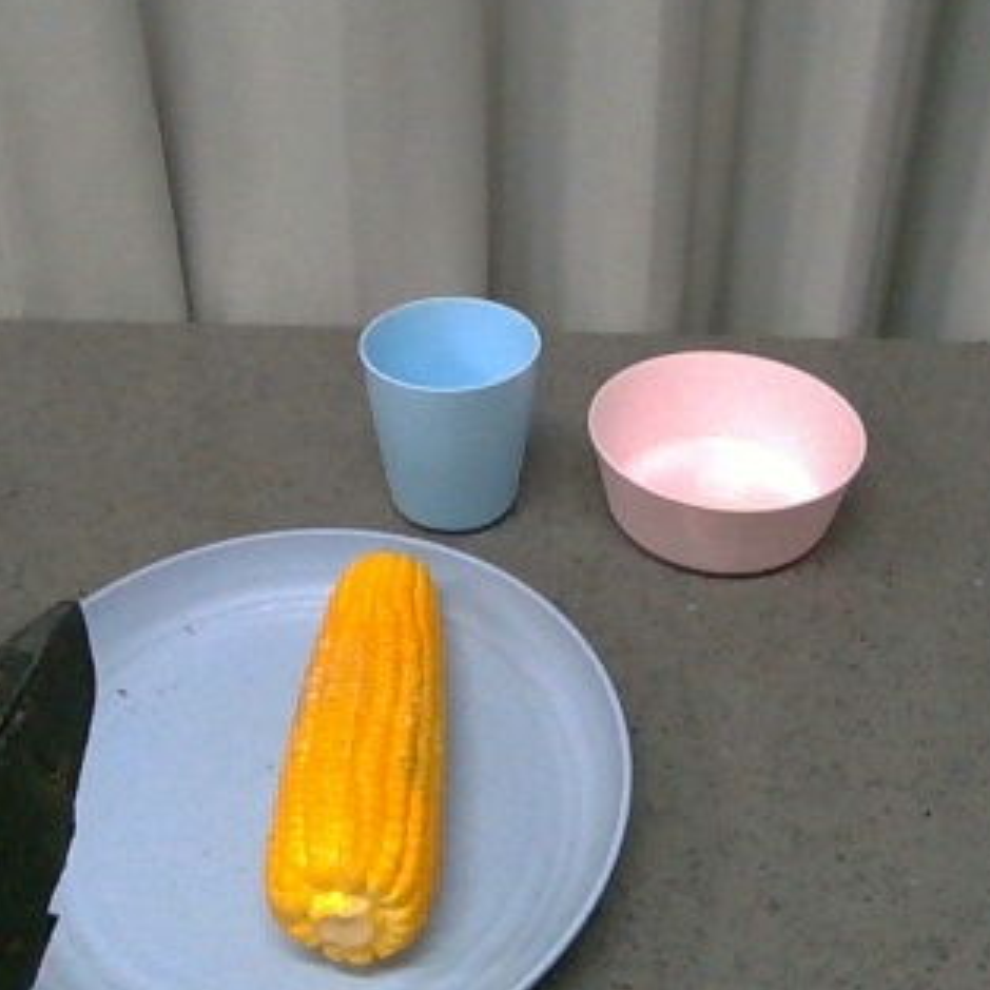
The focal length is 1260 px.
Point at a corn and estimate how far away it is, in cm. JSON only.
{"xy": [365, 760], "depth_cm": 38.3}
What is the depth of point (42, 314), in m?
0.728
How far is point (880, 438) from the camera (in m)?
0.621
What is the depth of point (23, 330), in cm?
71.7
